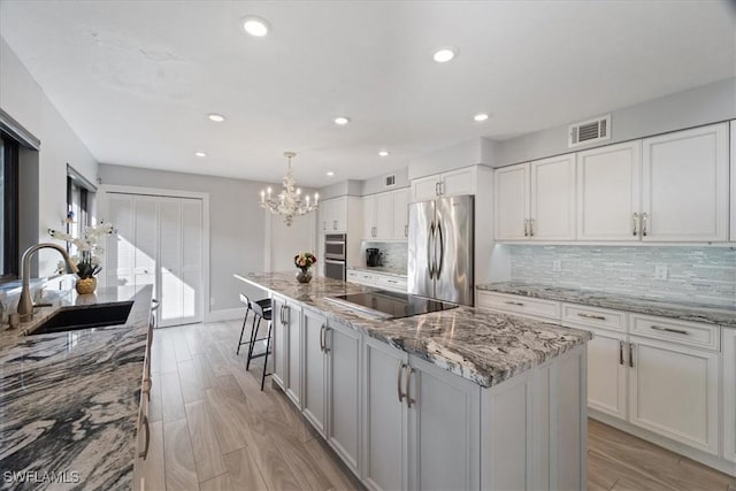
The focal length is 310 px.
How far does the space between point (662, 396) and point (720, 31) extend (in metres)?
2.20

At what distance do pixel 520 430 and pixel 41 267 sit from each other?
318cm

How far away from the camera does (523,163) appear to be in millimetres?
3197

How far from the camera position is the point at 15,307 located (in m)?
1.60

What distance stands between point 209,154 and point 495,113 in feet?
11.0

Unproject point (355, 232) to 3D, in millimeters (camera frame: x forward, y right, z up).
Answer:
(5500, -214, 225)

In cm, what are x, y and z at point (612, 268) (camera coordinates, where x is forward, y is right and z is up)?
(279, 221, -21)

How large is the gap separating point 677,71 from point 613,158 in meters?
0.71

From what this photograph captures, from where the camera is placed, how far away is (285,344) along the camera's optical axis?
258 cm

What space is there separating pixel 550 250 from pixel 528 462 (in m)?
2.50

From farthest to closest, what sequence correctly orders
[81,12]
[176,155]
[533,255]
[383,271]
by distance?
[383,271] → [176,155] → [533,255] → [81,12]

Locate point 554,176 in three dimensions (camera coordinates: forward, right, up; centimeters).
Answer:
(297, 179, 66)

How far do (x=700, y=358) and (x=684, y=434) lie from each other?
519 mm

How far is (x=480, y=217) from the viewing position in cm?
332

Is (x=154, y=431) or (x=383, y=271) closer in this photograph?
(x=154, y=431)

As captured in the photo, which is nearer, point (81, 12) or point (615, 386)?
point (81, 12)

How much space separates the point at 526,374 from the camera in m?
1.25

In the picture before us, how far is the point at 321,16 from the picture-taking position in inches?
60.1

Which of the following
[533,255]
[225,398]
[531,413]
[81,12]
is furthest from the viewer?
[533,255]

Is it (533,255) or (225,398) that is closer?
(225,398)

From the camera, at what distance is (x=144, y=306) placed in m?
1.91

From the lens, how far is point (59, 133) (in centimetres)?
269

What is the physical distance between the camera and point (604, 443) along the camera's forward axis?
2.17 metres
